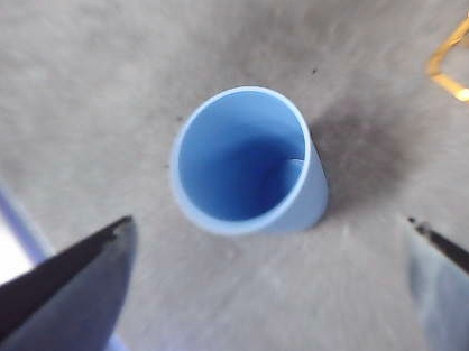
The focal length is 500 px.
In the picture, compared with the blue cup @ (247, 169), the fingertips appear lower.
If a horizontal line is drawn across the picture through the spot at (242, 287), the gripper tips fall above it.
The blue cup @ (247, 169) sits 36.5cm from the camera.
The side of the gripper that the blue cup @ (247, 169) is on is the left.
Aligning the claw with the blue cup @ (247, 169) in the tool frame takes 2.1cm left and 8.5cm down.
